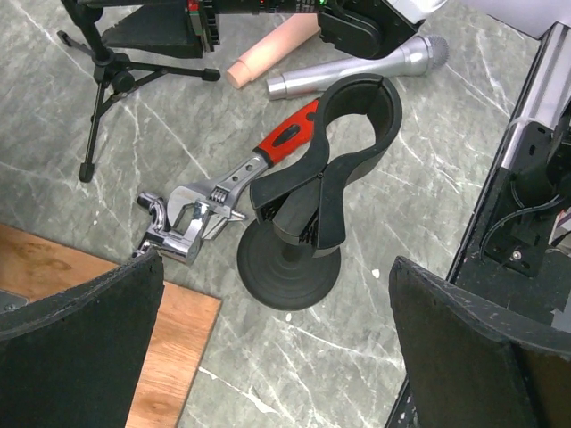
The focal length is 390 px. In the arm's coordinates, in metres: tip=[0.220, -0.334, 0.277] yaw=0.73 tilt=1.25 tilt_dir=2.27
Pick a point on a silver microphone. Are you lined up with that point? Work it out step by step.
Silver microphone: pixel (419, 57)
Where the gripper would land, going straight down: (259, 324)
Error right in the picture ≈ 0.183 m
Error up in the picture ≈ 0.317 m
Picture right, in the arm's axes = (cos(yaw), sin(yaw)) = (cos(0.73), sin(0.73)) = (0.745, 0.667)
Picture up, in the arm's axes = (-sin(yaw), cos(yaw)) = (-0.667, 0.745)
Move = error right × picture right + error up × picture up = 0.183 × (0.745, 0.667) + 0.317 × (-0.667, 0.745) = (-0.075, 0.358) m
New position = tip + move = (0.220, -0.334) + (-0.075, 0.358) = (0.145, 0.024) m
Length of the move = √((-0.075)² + 0.358²) = 0.366 m
Lined up (within 0.02 m)? 0.366 ≥ 0.02, so no
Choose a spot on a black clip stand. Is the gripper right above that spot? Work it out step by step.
Black clip stand: pixel (112, 75)
Where the gripper would land, going straight down: (259, 324)
Error right in the picture ≈ -0.174 m
Error up in the picture ≈ 0.257 m
Picture right, in the arm's axes = (cos(yaw), sin(yaw)) = (cos(0.73), sin(0.73)) = (0.745, 0.667)
Picture up, in the arm's axes = (-sin(yaw), cos(yaw)) = (-0.667, 0.745)
Move = error right × picture right + error up × picture up = -0.174 × (0.745, 0.667) + 0.257 × (-0.667, 0.745) = (-0.301, 0.075) m
New position = tip + move = (0.220, -0.334) + (-0.301, 0.075) = (-0.081, -0.259) m
Length of the move = √((-0.301)² + 0.075²) = 0.310 m
Lined up (within 0.02 m)? 0.310 ≥ 0.02, so no
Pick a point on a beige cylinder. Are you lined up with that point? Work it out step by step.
Beige cylinder: pixel (299, 28)
Where the gripper would land, going straight down: (259, 324)
Error right in the picture ≈ 0.033 m
Error up in the picture ≈ 0.355 m
Picture right, in the arm's axes = (cos(yaw), sin(yaw)) = (cos(0.73), sin(0.73)) = (0.745, 0.667)
Picture up, in the arm's axes = (-sin(yaw), cos(yaw)) = (-0.667, 0.745)
Move = error right × picture right + error up × picture up = 0.033 × (0.745, 0.667) + 0.355 × (-0.667, 0.745) = (-0.212, 0.286) m
New position = tip + move = (0.220, -0.334) + (-0.212, 0.286) = (0.008, -0.048) m
Length of the move = √((-0.212)² + 0.286²) = 0.356 m
Lined up (within 0.02 m)? 0.356 ≥ 0.02, so no
